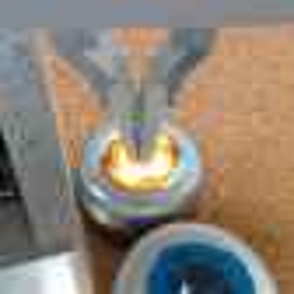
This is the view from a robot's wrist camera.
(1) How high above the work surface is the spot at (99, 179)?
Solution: About 3.8 centimetres.
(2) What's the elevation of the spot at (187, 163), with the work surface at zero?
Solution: About 3.9 centimetres.
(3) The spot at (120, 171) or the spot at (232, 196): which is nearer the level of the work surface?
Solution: The spot at (232, 196).
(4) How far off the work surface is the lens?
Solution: About 18.3 centimetres.
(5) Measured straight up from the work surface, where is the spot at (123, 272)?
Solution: About 4.0 centimetres.
